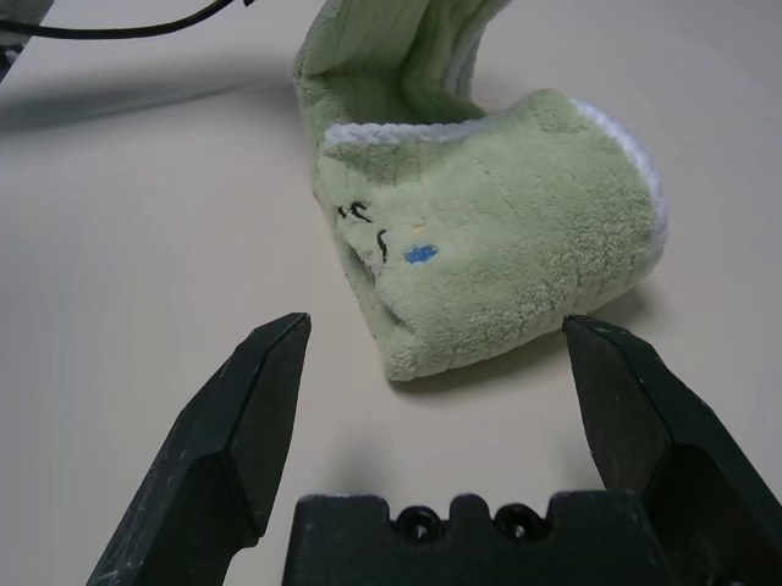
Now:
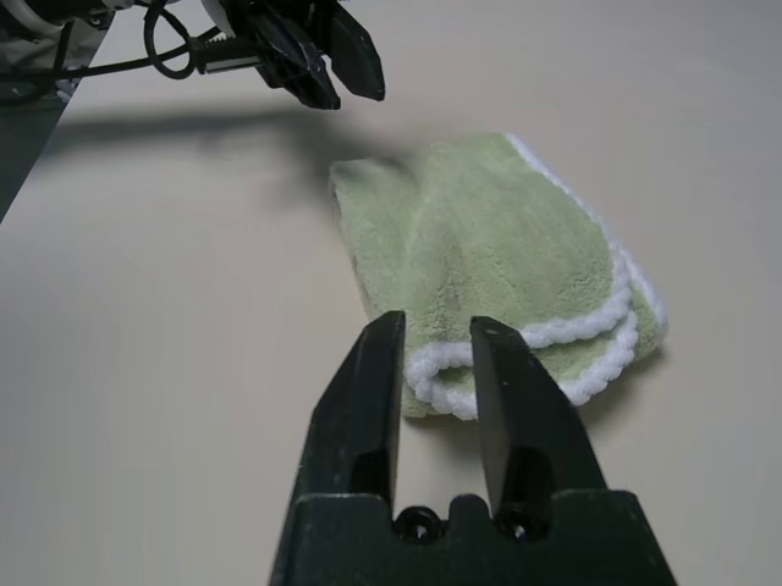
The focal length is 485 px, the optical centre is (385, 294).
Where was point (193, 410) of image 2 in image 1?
[174, 379]
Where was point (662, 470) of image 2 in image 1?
hidden
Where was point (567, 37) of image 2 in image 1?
[546, 20]
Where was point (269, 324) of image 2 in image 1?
[252, 292]
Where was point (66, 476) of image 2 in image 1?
[36, 448]
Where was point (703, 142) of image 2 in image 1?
[680, 123]
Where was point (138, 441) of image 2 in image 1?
[115, 411]
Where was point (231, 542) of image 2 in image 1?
hidden
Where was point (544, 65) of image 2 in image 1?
[524, 46]
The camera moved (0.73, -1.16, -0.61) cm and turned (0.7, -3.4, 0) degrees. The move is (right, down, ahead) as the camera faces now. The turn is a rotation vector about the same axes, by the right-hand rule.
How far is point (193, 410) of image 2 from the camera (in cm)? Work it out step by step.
In image 1: (174, 379)
Lens distortion: small
Corrected for the turn = (174, 379) rotated by (-0.7, 3.4, 0) degrees = (207, 383)
Parallax in y = 383 - 410 = -27 px
Pixels from centre = 383 - 294 = 89 px
Depth = (focal length * move down - pixels from centre * move ahead) / parallax = (485 * (-1.16) - 89 * (-0.61)) / (-27) = (-562.6 - (-54.29)) / (-27) = -508.31 / (-27) = 18.8 cm
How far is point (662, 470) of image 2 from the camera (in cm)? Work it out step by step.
In image 1: hidden, so can't triangulate
Estimated depth: about 16.8 cm
